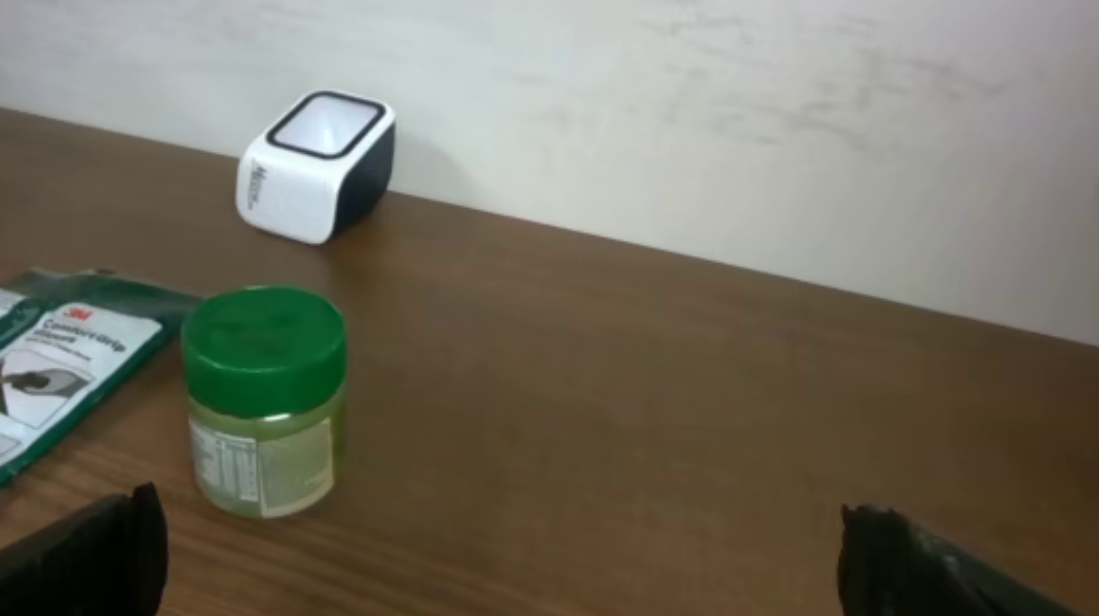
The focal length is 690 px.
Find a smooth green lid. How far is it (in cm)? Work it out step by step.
Position in the image: (265, 335)
Opposite edges: (185, 352), (344, 352)
Span in the image = 344 - 185 = 159 px
Physical span ≈ 6.0 cm
Depth = focal length × physical span / span in the image = 690 × 6.0 / 159 = 26.0 cm
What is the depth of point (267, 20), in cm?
60.4
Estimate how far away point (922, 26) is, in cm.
48.3
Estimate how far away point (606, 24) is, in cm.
53.7
